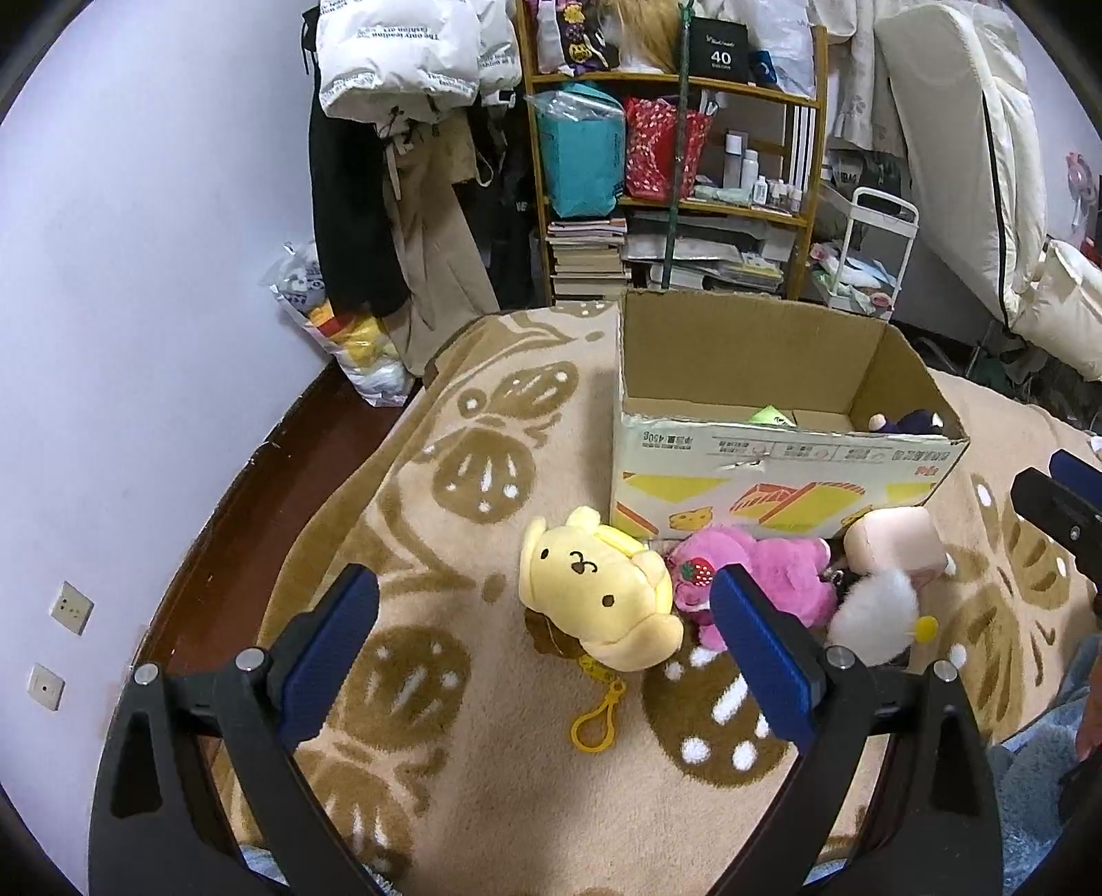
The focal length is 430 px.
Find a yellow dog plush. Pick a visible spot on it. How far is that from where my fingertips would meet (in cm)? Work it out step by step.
Where the fingertips would meet: pixel (544, 560), depth: about 13.1 cm
Yellow dog plush: pixel (600, 586), depth: about 20.9 cm
Forward = object depth - fingertip depth = 20.9 - 13.1 = 7.8 cm
Right of the fingertips: about 2.8 cm
Down from the fingertips: about 3.6 cm
Straight-line distance = sqrt(forward^2 + right^2 + down^2) = sqrt(7.8^2 + 2.8^2 + 3.6^2) = 9.0 cm
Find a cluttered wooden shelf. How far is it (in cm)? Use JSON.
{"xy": [676, 173], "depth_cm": 74.5}
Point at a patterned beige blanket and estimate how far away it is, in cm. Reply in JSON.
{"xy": [448, 759], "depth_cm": 19.6}
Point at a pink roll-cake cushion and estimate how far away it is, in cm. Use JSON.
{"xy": [896, 538], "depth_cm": 20.4}
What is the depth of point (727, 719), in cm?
19.4
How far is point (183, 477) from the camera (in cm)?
68.8
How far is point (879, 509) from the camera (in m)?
0.223
